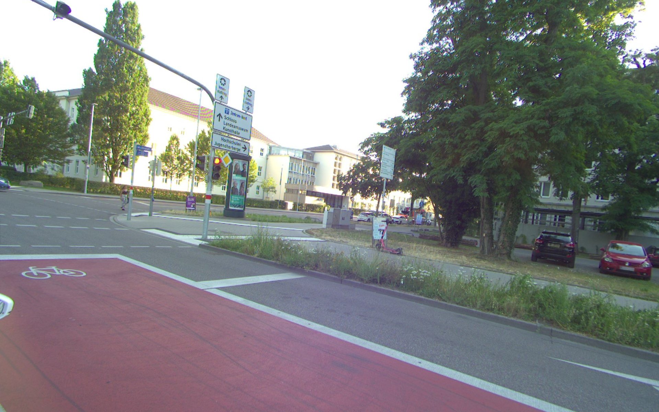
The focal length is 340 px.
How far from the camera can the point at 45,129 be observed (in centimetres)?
3802

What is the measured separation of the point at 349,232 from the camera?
2096 cm

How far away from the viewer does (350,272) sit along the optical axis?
8.42 metres

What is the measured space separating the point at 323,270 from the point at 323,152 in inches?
2869

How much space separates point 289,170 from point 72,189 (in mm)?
43323

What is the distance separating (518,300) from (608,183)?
2490 cm

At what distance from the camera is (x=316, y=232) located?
18.2 m

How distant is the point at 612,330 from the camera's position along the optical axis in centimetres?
561

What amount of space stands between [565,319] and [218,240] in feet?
29.7

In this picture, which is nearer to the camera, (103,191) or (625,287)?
(625,287)

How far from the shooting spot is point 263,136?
77.5m

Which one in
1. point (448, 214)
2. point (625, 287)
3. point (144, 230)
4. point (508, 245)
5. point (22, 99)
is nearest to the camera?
point (625, 287)

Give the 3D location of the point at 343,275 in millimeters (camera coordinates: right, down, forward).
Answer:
(302, 1399, 8236)

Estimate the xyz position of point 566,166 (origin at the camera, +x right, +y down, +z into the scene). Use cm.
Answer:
(876, -176, 1261)

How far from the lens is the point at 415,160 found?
1982cm

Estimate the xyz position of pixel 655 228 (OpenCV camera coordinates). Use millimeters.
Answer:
(25830, 1037, 26951)

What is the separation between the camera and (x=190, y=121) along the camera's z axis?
194 feet

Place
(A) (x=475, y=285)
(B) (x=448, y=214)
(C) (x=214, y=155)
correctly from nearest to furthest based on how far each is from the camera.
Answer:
(A) (x=475, y=285) → (B) (x=448, y=214) → (C) (x=214, y=155)

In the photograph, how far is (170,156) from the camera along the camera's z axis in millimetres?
44800

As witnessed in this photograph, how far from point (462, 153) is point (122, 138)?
37109 mm

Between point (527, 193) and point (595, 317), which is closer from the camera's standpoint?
point (595, 317)

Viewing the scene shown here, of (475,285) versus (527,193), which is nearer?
(475,285)

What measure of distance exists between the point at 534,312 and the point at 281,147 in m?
74.5
